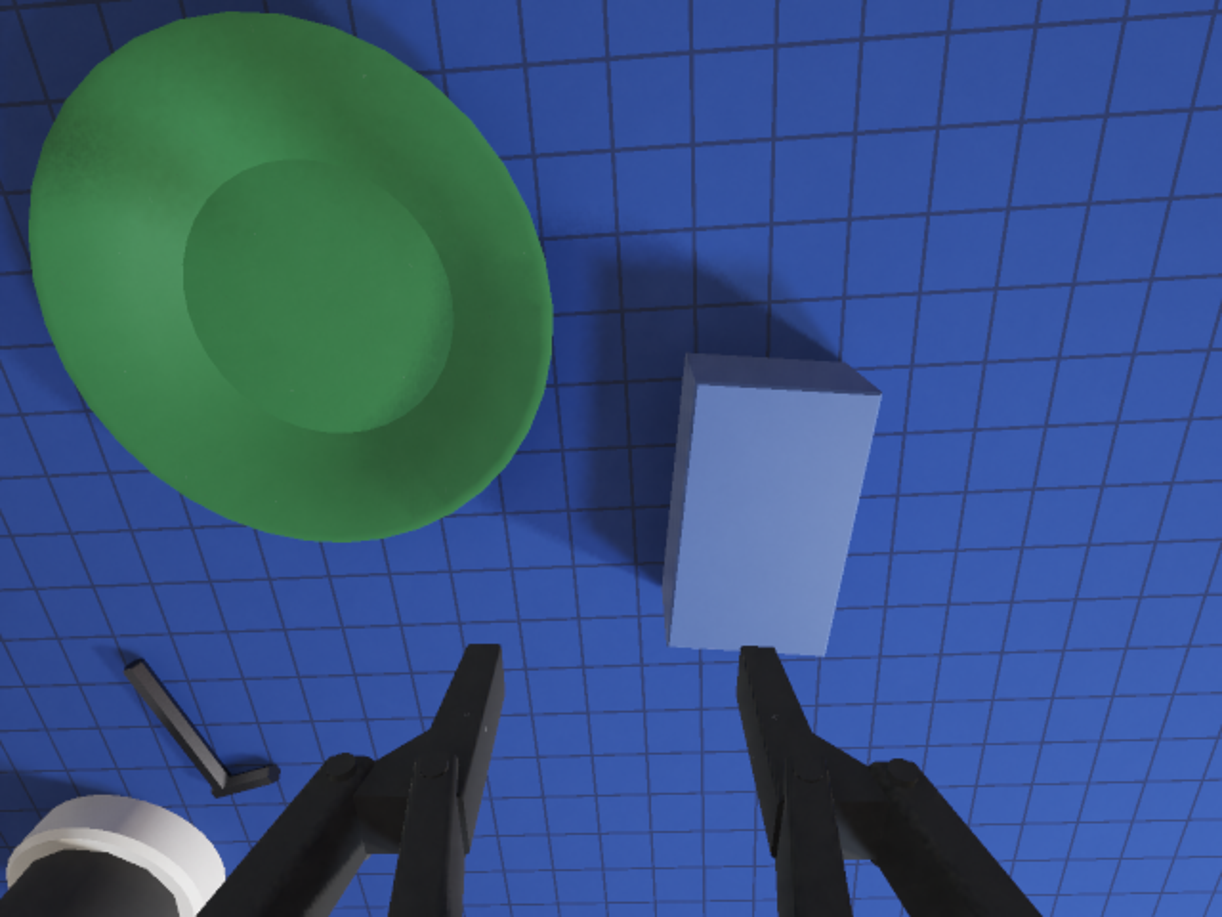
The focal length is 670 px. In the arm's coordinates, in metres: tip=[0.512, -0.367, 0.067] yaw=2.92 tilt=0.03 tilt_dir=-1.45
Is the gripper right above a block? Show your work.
Block: at (764, 501)
Where the gripper would land: (623, 470)
Gap right in the picture ≈ 0.044 m
Gap up in the picture ≈ 0.007 m (as if seen from straight overhead; perspective puts the point's pixel below the landing spot)
Picture right, in the arm's axes = (cos(yaw), sin(yaw)) = (cos(2.92), sin(2.92)) = (-0.976, 0.220)
Picture up, in the arm's axes = (-sin(yaw), cos(yaw)) = (-0.220, -0.976)
Move = gap right × picture right + gap up × picture up = 0.044 × (-0.976, 0.220) + 0.007 × (-0.220, -0.976) = (-0.044, 0.003) m
Goal = tip + move = (0.512, -0.367) + (-0.044, 0.003) = (0.468, -0.364) m
Length of the move = √((-0.044)² + 0.003²) = 0.044 m
Lined up (within 0.02 m)? 0.044 ≥ 0.02, so no
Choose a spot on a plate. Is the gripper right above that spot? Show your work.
Plate: at (291, 277)
Where the gripper would land: (623, 470)
Gap right in the picture ≈ -0.107 m
Gap up in the picture ≈ 0.068 m
Picture right, in the arm's axes = (cos(yaw), sin(yaw)) = (cos(2.92), sin(2.92)) = (-0.976, 0.220)
Picture up, in the arm's axes = (-sin(yaw), cos(yaw)) = (-0.220, -0.976)
Move = gap right × picture right + gap up × picture up = -0.107 × (-0.976, 0.220) + 0.068 × (-0.220, -0.976) = (0.089, -0.090) m
Goal = tip + move = (0.512, -0.367) + (0.089, -0.090) = (0.601, -0.457) m
Length of the move = √(0.089² + (-0.090)²) = 0.127 m
Lined up (within 0.02 m)? 0.127 ≥ 0.02, so no
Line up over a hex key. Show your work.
Hex key: at (193, 738)
Where the gripper would land: (623, 470)
Gap right in the picture ≈ -0.184 m
Gap up in the picture ≈ -0.125 m
Picture right, in the arm's axes = (cos(yaw), sin(yaw)) = (cos(2.92), sin(2.92)) = (-0.976, 0.220)
Picture up, in the arm's axes = (-sin(yaw), cos(yaw)) = (-0.220, -0.976)
Move = gap right × picture right + gap up × picture up = -0.184 × (-0.976, 0.220) + (-0.125) × (-0.220, -0.976) = (0.207, 0.082) m
Goal = tip + move = (0.512, -0.367) + (0.207, 0.082) = (0.719, -0.285) m
Length of the move = √(0.207² + 0.082²) = 0.223 m
Lined up to begin with (within 0.02 m)? 0.223 ≥ 0.02, so no
